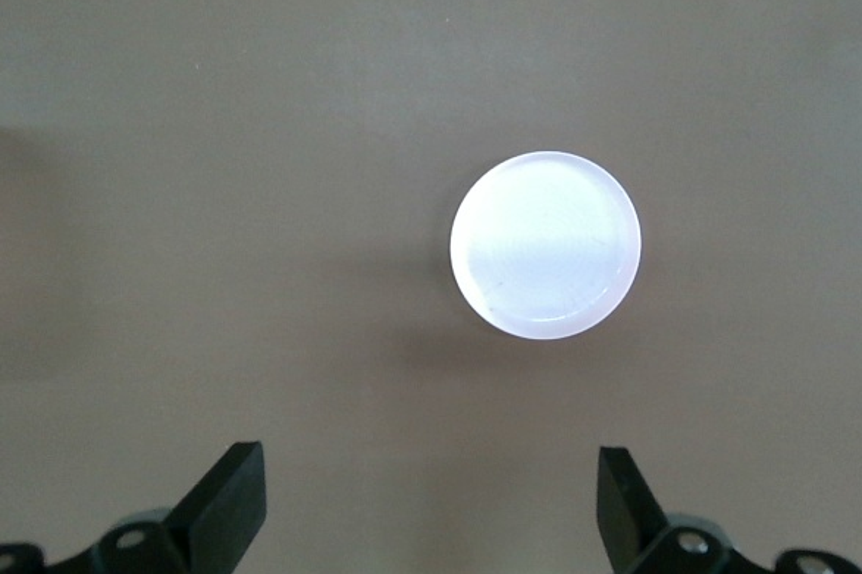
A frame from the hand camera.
Camera frame vertical offset sign from the gripper's centerline for the pink plate near x=545, y=245: up
the pink plate near x=545, y=245 sideways correction: right by 0.085 m
the pink plate near x=545, y=245 distance along gripper axis: 0.403 m
